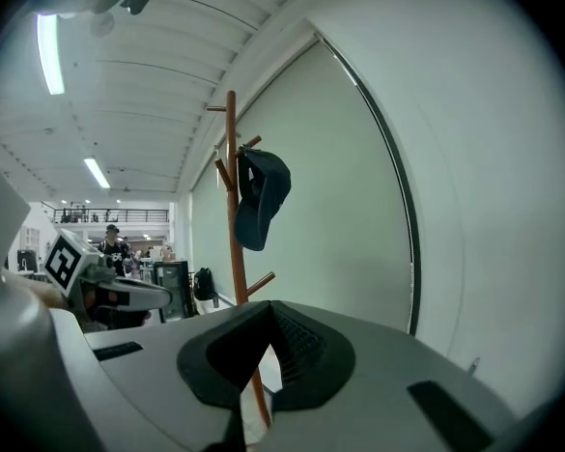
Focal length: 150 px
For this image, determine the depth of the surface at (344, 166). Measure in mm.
approximately 643mm
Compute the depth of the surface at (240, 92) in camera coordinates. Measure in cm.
approximately 124.5cm
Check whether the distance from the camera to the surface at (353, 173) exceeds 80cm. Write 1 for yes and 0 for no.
0
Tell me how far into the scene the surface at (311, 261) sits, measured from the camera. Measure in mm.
approximately 786mm
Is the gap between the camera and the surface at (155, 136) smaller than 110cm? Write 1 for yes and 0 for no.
0
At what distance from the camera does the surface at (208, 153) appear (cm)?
approximately 225.5cm
